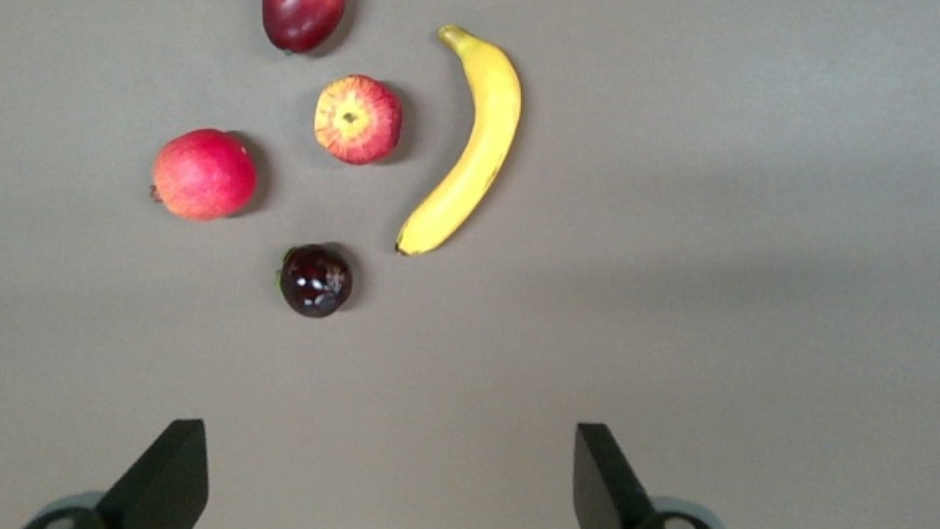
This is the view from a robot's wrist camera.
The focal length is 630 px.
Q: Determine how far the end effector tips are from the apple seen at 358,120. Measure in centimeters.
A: 34.1 cm
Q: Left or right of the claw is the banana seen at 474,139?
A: right
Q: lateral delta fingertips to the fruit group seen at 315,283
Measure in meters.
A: left by 0.082 m
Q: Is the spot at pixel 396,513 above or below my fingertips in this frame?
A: below
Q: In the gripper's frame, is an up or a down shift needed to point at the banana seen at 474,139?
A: up
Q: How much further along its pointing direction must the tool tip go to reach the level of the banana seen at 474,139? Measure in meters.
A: 0.338 m
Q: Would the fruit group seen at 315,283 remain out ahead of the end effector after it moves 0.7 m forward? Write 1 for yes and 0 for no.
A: 0
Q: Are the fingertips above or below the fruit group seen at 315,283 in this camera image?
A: below
